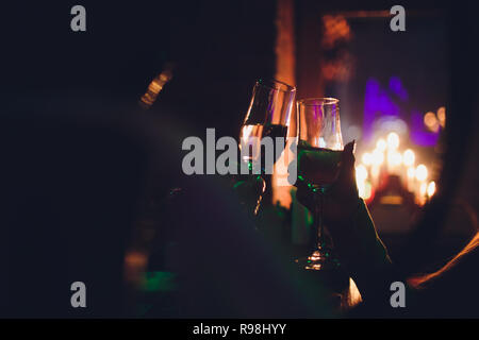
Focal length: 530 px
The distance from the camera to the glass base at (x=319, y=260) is 67 centimeters.
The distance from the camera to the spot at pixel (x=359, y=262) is 58 centimeters.
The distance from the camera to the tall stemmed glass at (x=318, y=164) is 64 centimeters.
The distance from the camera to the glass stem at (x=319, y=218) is 66 centimeters.
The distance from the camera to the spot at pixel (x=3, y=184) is 50 centimeters.
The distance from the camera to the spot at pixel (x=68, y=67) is 57 centimeters.
